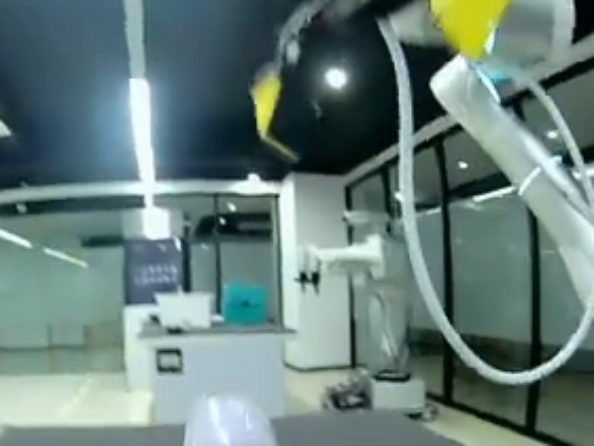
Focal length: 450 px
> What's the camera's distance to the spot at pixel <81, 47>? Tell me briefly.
Depth: 2.53 meters.
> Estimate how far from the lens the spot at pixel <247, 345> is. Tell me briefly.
2.39 meters.
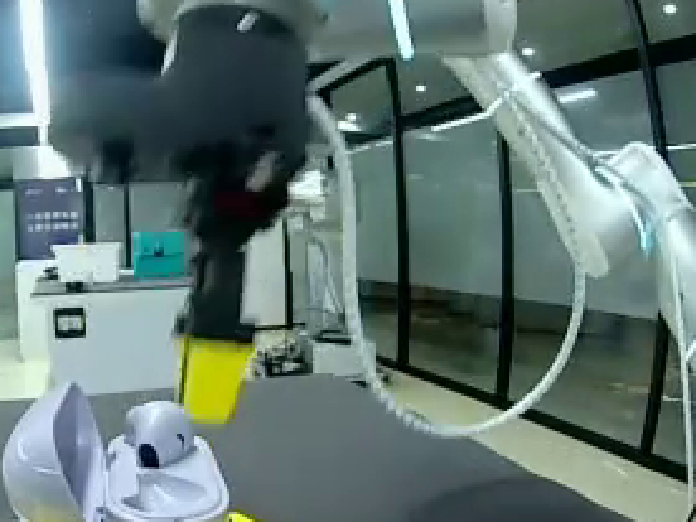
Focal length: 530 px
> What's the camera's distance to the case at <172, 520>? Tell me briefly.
Depth: 0.09 meters.
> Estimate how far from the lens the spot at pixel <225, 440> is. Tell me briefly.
0.52 meters.
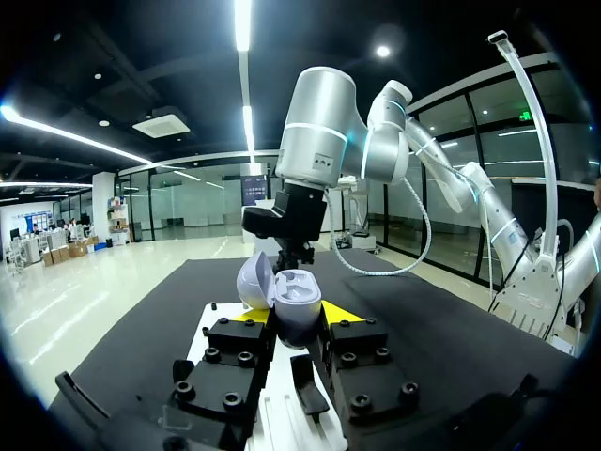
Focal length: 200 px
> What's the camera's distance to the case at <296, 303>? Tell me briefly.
Depth: 0.09 meters.
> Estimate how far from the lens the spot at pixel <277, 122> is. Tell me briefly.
3.31 meters.
